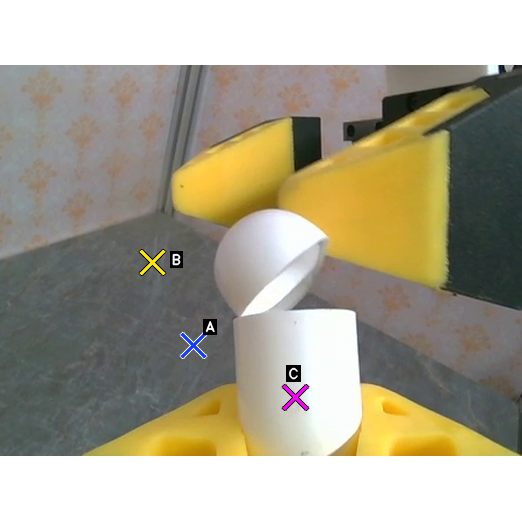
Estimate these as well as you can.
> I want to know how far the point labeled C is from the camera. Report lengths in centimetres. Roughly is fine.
around 7 cm
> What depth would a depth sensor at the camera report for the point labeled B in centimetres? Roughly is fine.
around 74 cm
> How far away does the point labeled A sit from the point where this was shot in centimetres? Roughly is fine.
around 59 cm
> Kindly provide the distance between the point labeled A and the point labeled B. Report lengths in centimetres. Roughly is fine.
around 20 cm
